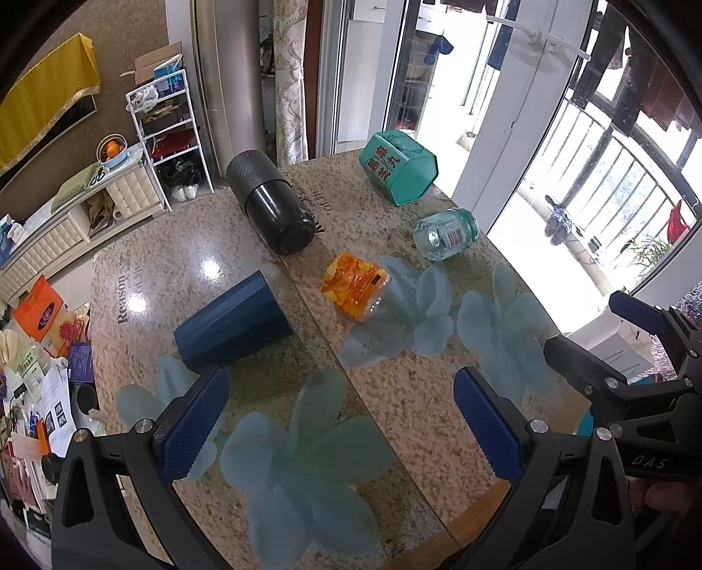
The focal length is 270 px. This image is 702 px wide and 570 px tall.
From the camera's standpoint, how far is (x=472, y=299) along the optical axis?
34.2 centimetres

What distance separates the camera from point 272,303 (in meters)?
0.23

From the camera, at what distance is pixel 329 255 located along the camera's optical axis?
0.36m

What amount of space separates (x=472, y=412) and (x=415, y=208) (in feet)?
1.26

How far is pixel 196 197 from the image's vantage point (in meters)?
1.34

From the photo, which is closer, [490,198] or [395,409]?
[395,409]

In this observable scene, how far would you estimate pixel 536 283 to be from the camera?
4.518 feet

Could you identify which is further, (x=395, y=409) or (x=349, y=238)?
(x=349, y=238)

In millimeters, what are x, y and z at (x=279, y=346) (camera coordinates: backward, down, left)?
(-288, 60, 73)

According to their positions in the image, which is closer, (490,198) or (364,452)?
(364,452)

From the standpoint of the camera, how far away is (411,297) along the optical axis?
33.4cm

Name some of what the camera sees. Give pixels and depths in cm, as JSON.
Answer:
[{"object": "table", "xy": [395, 394], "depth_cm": 27.2}, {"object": "black flask", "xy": [271, 205], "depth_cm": 30.8}, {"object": "orange jar", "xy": [355, 288], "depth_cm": 26.5}, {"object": "white shelf rack", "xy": [167, 136], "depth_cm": 113.7}]

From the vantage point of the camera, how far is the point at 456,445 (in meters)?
0.24

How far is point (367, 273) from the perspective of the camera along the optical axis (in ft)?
0.88

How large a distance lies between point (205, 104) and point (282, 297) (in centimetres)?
139.8

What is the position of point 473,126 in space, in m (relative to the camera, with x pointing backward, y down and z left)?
(-1.886, -1.480, -1.146)

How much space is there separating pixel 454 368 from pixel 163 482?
306 millimetres

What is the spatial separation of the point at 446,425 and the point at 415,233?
25.0 cm
